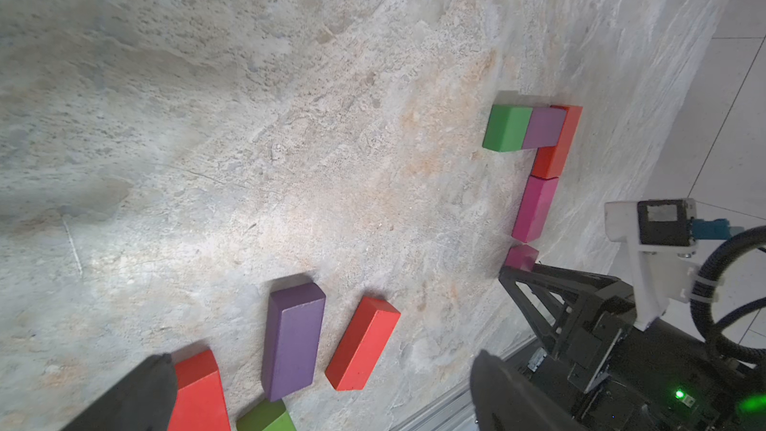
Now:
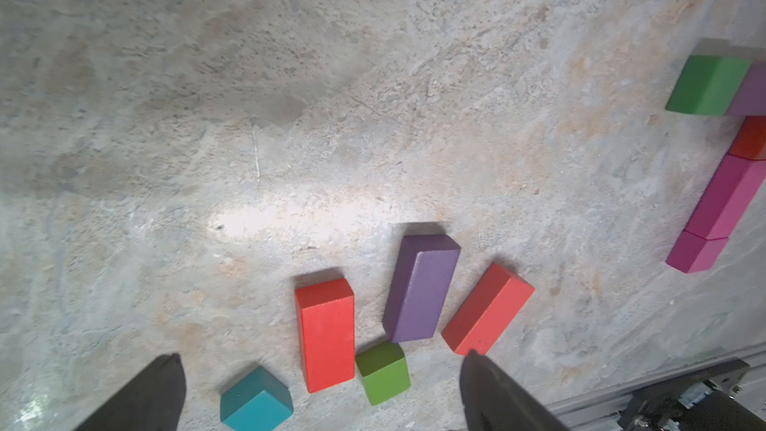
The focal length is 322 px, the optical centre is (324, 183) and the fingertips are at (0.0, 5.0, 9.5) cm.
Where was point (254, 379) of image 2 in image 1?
out of view
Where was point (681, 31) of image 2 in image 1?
[484, 87]
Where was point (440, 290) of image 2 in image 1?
[312, 338]
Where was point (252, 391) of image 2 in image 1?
out of view
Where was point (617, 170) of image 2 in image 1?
[454, 199]
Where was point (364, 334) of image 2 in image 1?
[243, 397]
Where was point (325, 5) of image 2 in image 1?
[138, 82]
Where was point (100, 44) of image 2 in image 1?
out of view
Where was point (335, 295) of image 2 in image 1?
[197, 374]
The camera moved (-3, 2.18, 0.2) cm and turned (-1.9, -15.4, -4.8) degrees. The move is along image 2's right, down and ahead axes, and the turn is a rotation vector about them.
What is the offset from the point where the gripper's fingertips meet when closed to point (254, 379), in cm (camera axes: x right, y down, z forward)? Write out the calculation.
Match in image 1: out of view, so can't triangulate
Depth ~ 17.8 cm
Right of the camera ~ -3.9 cm
Down from the camera ~ 10.1 cm
From the fingertips = (right, down, depth) - fingertips = (-3.9, 10.1, 17.8) - (0.0, 5.0, 9.5) = (-3.9, 5.1, 8.3) cm
Between the fingers? no
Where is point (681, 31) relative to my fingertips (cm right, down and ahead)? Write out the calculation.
Match in image 1: (484, 87)
Lens distortion: small
With the camera's turn undone = (484, 87) rotated by (1.9, 15.4, 4.8) degrees = (626, 75)
Disparity in x = 626 - 681 = -55 px
Pixels from centre = 626 - 324 = 302 px
Depth = (focal length * move right - pixels from centre * move ahead) / disparity = (322 * (-3) - 302 * 0.2) / (-55) = (-966 - 60.4) / (-55) = -1026.4 / (-55) = 18.7 cm
Right of the camera ~ 20.8 cm
Down from the camera ~ -8.3 cm
From the fingertips = (right, down, depth) - fingertips = (20.8, -8.3, 18.7) - (0.0, 5.0, 9.5) = (20.8, -13.3, 9.2) cm
Between the fingers? no
